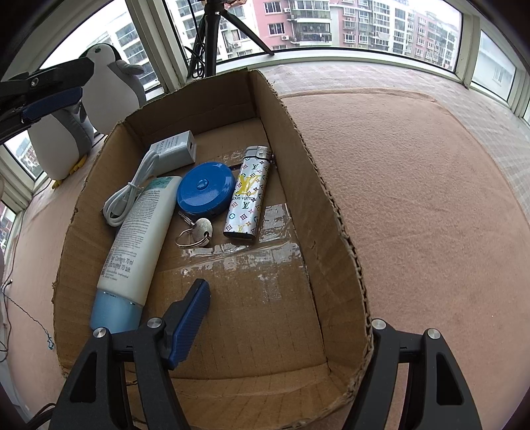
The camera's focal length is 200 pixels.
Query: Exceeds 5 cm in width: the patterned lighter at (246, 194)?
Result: no
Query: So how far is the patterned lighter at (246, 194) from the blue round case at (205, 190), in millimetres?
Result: 35 mm
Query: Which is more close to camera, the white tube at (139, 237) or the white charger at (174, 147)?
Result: the white tube
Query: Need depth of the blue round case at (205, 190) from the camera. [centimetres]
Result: 15.8 cm
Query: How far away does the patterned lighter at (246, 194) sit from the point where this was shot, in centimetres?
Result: 15.3 cm
